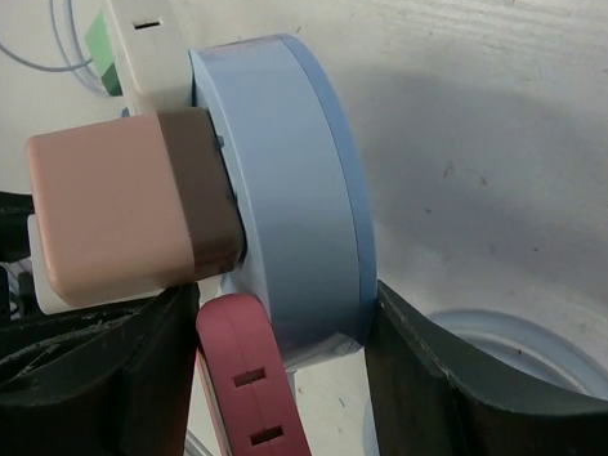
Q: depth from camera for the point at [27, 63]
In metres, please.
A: 0.477 metres
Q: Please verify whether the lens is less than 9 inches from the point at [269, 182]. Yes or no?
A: Yes
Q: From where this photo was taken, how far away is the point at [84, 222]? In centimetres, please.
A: 11.1 centimetres
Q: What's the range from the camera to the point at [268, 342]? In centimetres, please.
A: 10.9 centimetres
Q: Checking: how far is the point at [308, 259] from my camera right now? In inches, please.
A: 4.5 inches
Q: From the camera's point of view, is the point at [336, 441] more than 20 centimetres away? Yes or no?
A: Yes
